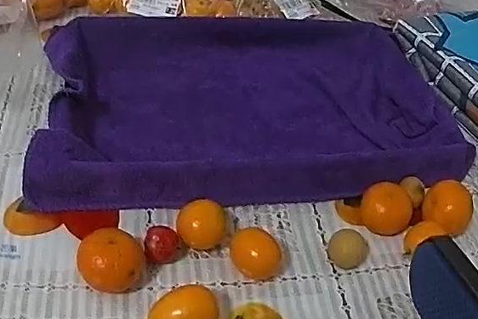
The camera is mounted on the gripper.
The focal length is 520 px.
Tell me which of the purple towel and the red fruit at (72,222) is more distant from the lens.
Options: the purple towel | the red fruit
the purple towel

The large orange at (110,257) is how far from the camera?
Options: 23.0 inches | 11.7 inches
11.7 inches

How wide must the gripper open to fit around the large orange at (110,257)?
Options: 1.6 inches | 11.4 inches | 3.1 inches | 6.0 inches
1.6 inches

